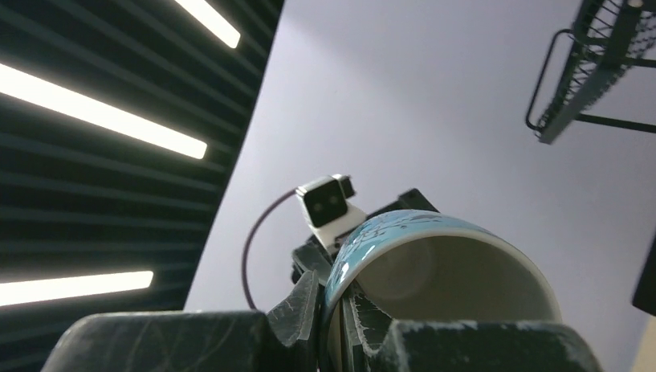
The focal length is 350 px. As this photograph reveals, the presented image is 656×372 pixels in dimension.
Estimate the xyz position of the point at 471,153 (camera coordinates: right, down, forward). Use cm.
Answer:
(29.7, -6.6, 71.2)

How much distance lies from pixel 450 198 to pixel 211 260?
0.648 meters

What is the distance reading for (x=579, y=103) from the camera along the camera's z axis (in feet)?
1.244

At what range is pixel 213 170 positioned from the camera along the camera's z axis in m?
3.129

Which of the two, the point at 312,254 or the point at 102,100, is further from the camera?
the point at 102,100

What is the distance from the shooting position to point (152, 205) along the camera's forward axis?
8.771ft

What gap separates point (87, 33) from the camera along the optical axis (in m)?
2.005

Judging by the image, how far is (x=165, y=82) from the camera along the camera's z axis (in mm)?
2550

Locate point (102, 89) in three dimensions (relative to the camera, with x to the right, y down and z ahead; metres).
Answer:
(-1.385, -0.592, 2.161)

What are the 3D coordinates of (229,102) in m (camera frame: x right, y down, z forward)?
(-0.876, -0.742, 3.124)

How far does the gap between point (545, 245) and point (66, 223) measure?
8.361 feet

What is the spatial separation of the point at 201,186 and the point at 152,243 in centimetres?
60.6

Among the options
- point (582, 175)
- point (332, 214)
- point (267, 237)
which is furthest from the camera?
point (267, 237)

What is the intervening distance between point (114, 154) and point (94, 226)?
1.640 feet

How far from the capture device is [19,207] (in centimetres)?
193.7

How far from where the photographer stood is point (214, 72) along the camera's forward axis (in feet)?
9.535

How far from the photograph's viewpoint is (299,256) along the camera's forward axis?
314 mm

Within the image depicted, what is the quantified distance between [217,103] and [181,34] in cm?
62.0

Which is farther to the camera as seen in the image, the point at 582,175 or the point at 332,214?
the point at 582,175

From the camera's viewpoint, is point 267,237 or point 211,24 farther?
point 211,24

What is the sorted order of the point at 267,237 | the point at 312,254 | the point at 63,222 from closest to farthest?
1. the point at 312,254
2. the point at 267,237
3. the point at 63,222

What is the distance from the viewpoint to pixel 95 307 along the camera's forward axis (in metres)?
2.465

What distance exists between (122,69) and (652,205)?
8.493 ft
